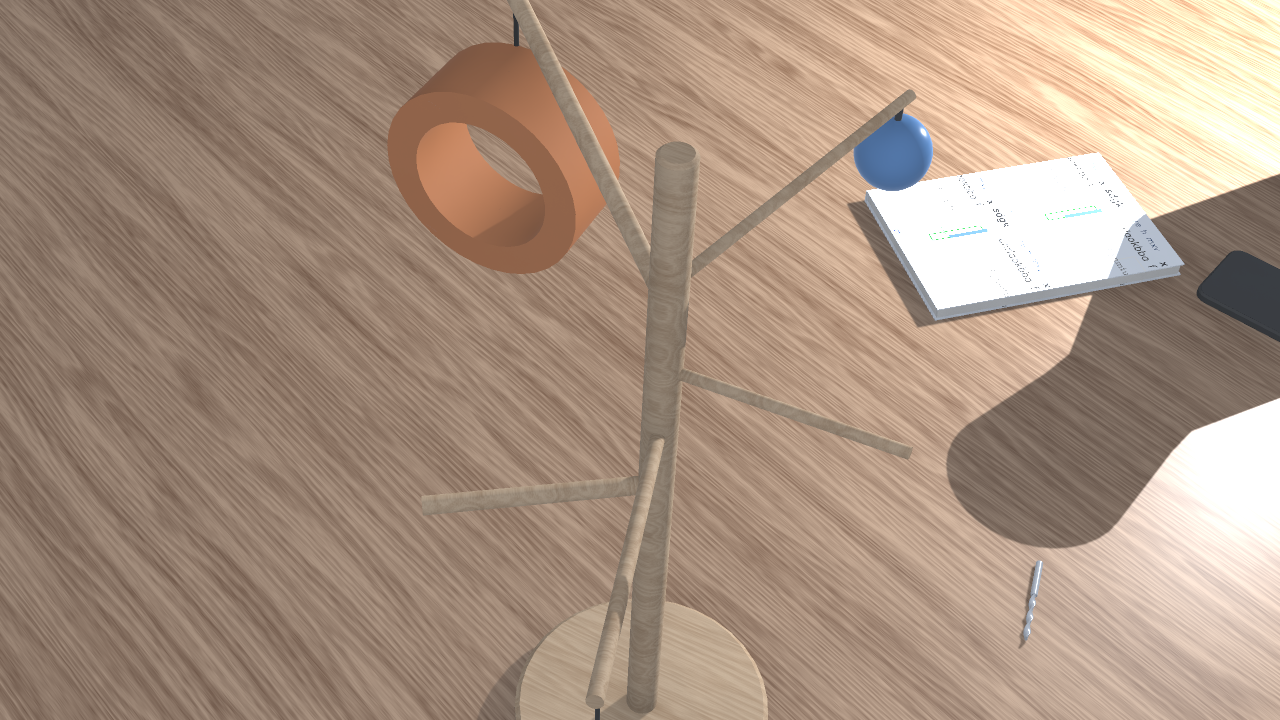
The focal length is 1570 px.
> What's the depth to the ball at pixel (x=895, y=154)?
77.6 cm.
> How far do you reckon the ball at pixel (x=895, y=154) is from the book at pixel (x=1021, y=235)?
52.6 cm.
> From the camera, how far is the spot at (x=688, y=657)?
97.8 cm.
